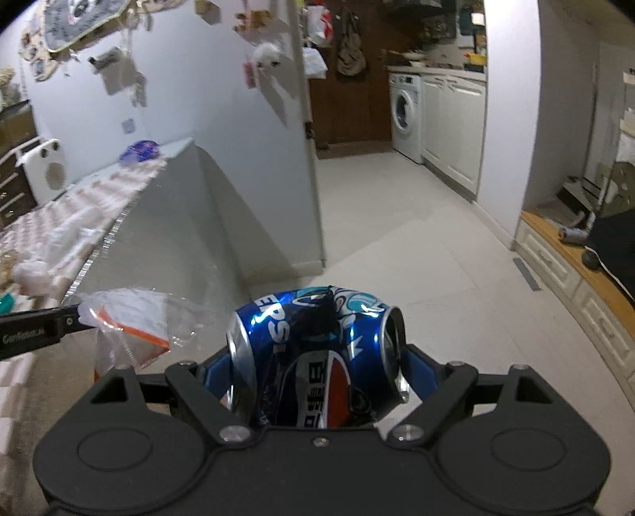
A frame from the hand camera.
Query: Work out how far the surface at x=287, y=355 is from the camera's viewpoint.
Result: 11.0 cm
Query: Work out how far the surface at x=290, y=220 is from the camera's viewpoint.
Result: 123.7 cm
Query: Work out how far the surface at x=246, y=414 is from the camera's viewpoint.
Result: 10.3 cm
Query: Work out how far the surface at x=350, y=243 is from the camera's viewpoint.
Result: 159.2 cm
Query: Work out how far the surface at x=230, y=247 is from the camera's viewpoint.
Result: 115.4 cm
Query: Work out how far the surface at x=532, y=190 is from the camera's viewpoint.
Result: 118.7 cm
